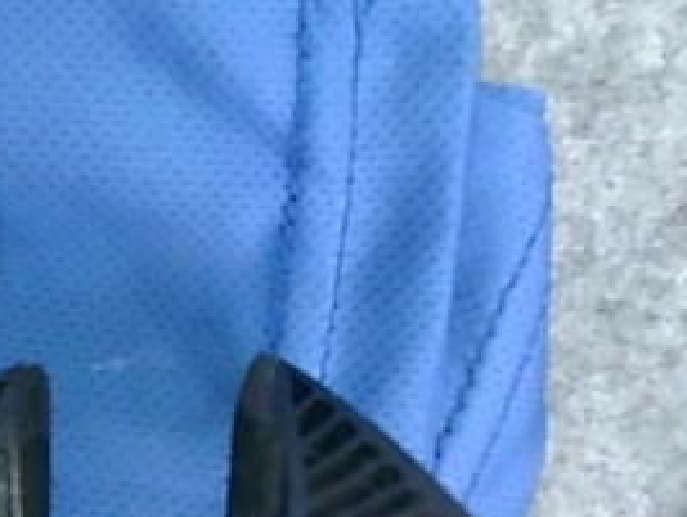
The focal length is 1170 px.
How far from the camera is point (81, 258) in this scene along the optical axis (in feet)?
0.434

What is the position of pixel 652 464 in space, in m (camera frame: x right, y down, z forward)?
(0.036, 0.024, 0.152)

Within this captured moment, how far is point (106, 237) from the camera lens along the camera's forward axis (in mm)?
132

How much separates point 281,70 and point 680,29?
0.049m

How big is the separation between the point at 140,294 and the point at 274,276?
16mm

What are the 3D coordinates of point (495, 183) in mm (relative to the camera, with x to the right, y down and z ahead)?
(17, -9, 139)

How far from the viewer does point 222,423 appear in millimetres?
138

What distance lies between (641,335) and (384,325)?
1.33 inches

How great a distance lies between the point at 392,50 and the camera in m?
0.134

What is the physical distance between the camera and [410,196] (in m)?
0.135

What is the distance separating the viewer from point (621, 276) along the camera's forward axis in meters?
0.149

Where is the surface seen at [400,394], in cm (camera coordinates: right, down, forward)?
(0.6, 1.5, 13.5)

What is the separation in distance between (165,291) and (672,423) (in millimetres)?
64

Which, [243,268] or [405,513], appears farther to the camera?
[243,268]

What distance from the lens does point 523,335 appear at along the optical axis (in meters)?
0.141

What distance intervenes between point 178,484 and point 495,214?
0.159ft

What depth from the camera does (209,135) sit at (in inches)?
5.22

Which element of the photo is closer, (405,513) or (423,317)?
(405,513)

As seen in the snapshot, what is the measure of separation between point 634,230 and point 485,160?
0.022 m

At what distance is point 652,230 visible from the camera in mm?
149
